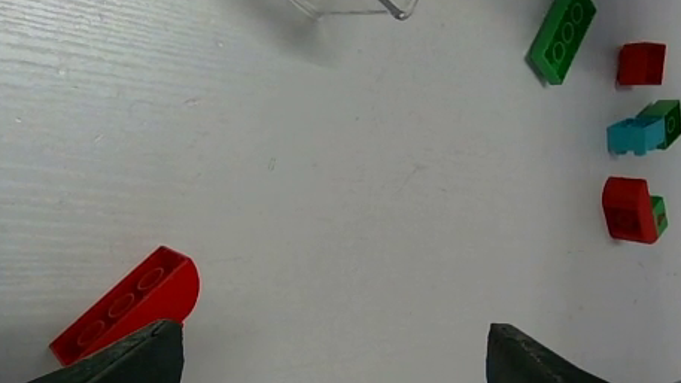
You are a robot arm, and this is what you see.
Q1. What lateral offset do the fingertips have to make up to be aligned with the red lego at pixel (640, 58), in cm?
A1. Right by 22.7 centimetres

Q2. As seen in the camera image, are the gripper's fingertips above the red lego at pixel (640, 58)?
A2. No

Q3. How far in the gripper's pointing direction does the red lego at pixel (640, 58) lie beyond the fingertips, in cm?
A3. Around 33.3 centimetres

